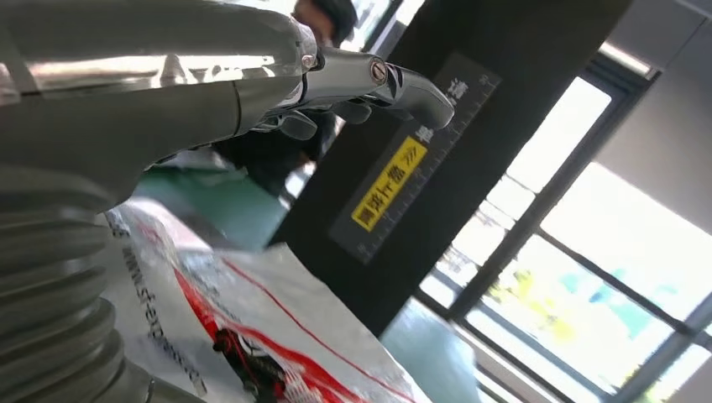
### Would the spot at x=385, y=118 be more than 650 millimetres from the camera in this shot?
No

